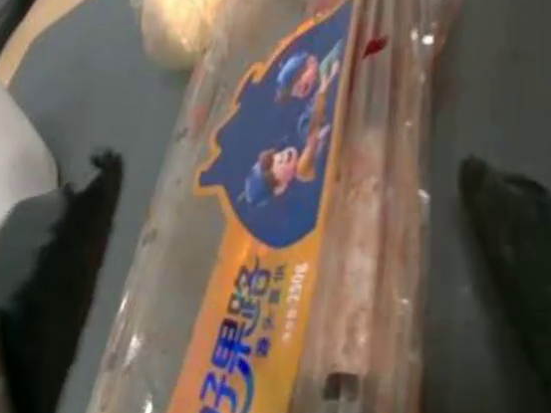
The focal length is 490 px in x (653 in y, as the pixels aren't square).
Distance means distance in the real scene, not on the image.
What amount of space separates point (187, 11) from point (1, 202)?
129 mm

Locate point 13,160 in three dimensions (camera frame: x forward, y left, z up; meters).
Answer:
(0.269, 0.150, 0.020)

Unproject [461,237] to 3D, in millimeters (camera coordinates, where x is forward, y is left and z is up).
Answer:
(141, -53, -6)

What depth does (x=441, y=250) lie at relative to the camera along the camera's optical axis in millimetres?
143

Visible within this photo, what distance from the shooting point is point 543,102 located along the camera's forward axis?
144 millimetres

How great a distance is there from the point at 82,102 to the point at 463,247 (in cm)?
32.1

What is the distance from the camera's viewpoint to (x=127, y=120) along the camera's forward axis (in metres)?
0.310

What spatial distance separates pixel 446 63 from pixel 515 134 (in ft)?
0.118

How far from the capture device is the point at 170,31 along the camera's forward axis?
258 millimetres

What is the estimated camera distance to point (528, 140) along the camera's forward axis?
141 mm

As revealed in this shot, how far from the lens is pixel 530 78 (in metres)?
0.150

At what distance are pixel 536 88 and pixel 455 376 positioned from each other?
2.76 inches

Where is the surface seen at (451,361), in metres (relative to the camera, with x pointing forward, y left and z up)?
(0.128, -0.045, -0.030)

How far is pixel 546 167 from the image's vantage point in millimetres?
135

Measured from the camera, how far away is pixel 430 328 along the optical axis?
0.135m

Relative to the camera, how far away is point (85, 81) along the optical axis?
1.283ft
